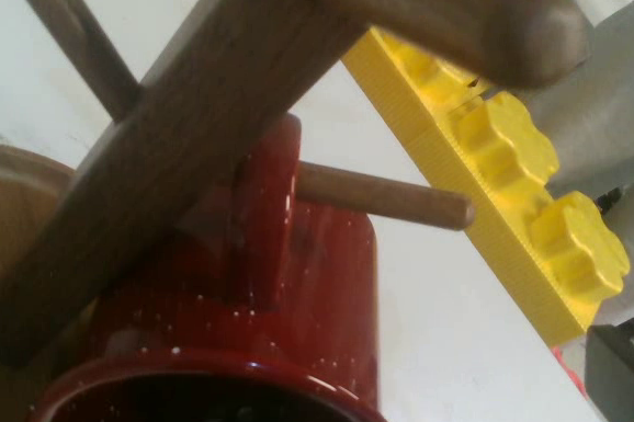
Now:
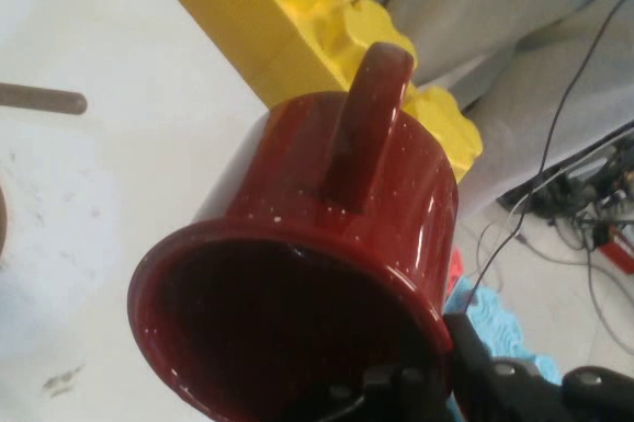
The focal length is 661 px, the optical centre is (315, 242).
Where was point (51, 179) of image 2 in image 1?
hidden
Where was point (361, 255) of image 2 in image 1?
moved
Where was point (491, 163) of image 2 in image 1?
[629, 283]
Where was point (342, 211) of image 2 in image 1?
moved
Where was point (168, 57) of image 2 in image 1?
[348, 140]
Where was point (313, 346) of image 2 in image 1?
out of view
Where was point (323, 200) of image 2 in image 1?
moved
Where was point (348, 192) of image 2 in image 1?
moved
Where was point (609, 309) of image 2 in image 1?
out of view
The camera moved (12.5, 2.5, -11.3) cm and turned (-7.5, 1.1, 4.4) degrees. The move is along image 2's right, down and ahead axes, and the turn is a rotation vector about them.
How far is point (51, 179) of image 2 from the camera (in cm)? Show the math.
Match in image 1: hidden, so can't triangulate
Depth by eye: about 42.5 cm
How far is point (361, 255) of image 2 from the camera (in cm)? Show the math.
Match in image 1: it moved, so can't triangulate
Depth by eye: about 14.9 cm
